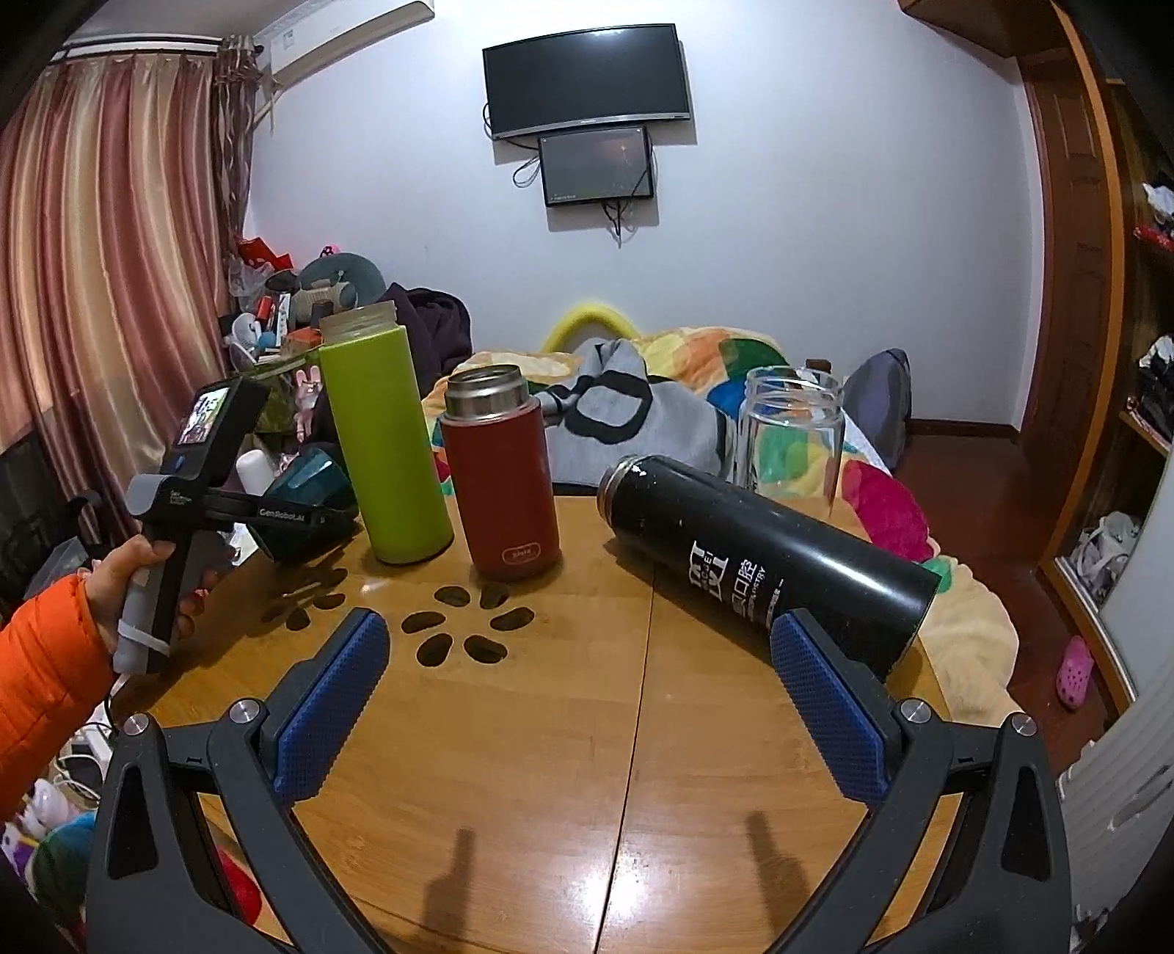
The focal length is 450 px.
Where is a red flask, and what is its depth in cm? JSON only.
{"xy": [491, 422], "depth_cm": 23.5}
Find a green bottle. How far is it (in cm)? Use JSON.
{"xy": [365, 356], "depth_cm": 24.6}
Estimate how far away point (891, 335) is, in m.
1.478
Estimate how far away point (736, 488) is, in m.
0.238
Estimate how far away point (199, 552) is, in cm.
21.6
